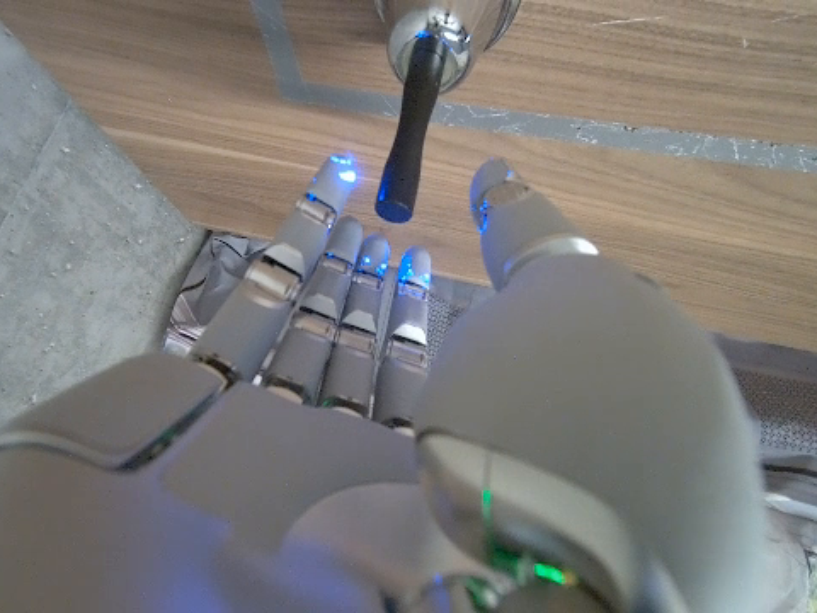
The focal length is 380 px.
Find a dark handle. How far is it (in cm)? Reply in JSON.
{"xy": [395, 205], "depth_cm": 15.2}
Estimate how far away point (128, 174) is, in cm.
42.4
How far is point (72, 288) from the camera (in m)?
0.39
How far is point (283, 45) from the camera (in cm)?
24.4
